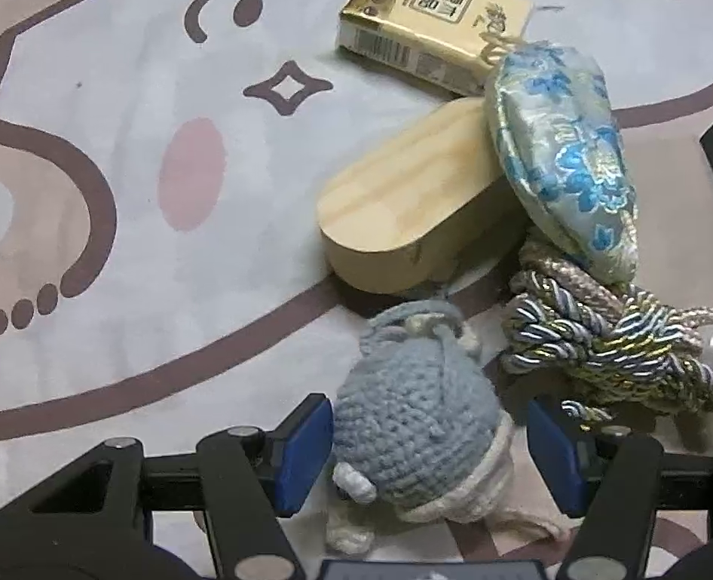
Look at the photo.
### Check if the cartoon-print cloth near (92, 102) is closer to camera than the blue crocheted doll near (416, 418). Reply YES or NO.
NO.

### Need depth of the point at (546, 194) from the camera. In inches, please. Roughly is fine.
Somewhere near 6 inches.

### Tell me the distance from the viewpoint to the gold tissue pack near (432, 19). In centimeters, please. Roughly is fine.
It's roughly 22 centimeters from the lens.

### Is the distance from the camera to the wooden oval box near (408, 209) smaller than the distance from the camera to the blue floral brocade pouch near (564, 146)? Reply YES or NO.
NO.

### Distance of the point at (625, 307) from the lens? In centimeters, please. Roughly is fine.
Roughly 17 centimeters from the viewpoint.

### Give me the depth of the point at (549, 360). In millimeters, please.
It's about 166 millimeters away.

